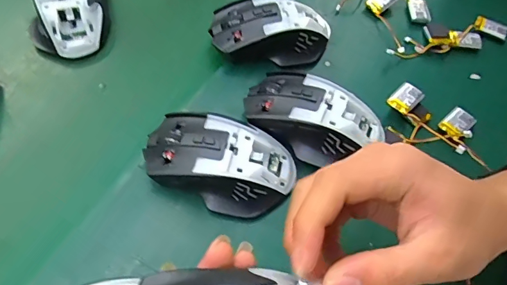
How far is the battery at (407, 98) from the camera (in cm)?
36.7
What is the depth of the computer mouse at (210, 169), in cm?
32.2
